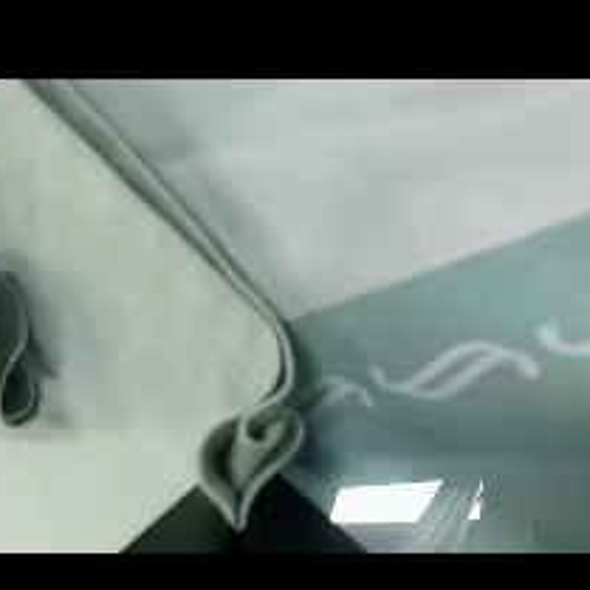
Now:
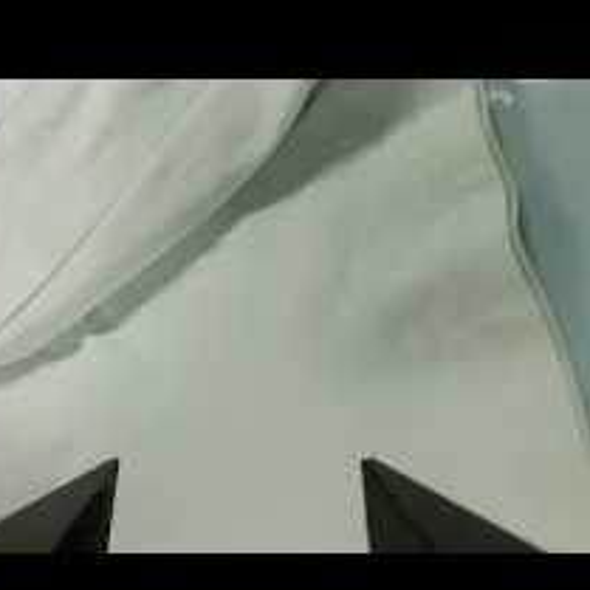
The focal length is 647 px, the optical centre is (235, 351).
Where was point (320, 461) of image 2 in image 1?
out of view
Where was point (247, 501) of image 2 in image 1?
out of view
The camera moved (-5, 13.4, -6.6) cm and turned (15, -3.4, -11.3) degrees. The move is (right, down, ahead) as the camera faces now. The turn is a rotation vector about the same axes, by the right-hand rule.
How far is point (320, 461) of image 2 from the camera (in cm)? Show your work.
In image 1: out of view, so can't triangulate
Depth by eye ≈ 29.4 cm
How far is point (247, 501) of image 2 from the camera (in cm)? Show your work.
In image 1: out of view, so can't triangulate
Depth by eye ≈ 33.3 cm
